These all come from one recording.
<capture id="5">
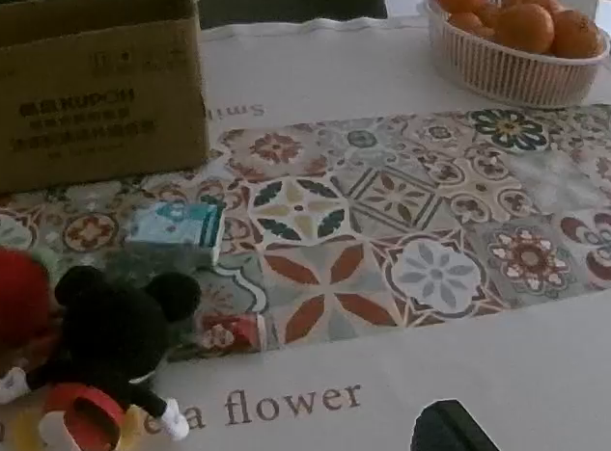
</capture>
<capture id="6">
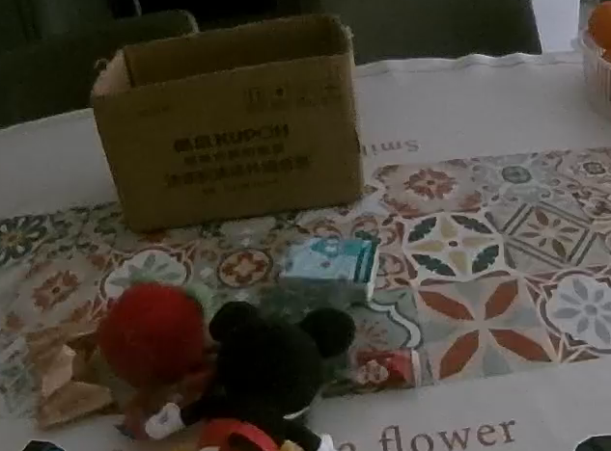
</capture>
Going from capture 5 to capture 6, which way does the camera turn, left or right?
left

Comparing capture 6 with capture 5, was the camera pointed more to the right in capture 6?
no

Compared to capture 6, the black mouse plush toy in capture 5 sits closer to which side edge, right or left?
left

